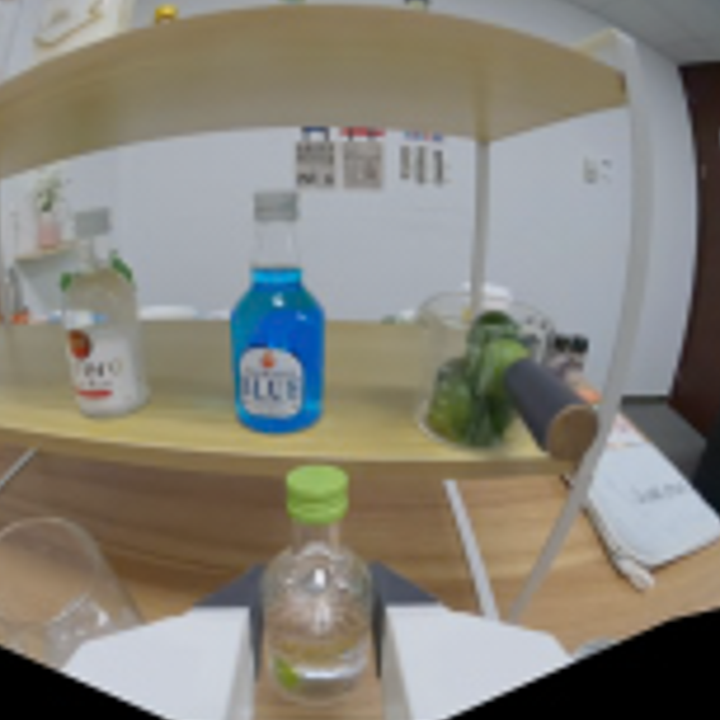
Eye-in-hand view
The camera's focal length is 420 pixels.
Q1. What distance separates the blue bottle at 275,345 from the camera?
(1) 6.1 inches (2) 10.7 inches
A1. (1) 6.1 inches

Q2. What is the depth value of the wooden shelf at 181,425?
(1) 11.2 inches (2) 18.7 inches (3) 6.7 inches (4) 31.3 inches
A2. (3) 6.7 inches

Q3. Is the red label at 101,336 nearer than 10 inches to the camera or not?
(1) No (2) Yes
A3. (2) Yes

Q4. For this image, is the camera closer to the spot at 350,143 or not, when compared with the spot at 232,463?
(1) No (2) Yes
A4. (1) No

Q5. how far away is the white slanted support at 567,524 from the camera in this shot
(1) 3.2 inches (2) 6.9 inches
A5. (2) 6.9 inches

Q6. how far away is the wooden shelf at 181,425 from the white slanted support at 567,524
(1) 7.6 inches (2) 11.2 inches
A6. (1) 7.6 inches

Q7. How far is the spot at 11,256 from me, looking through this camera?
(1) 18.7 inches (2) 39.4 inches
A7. (2) 39.4 inches

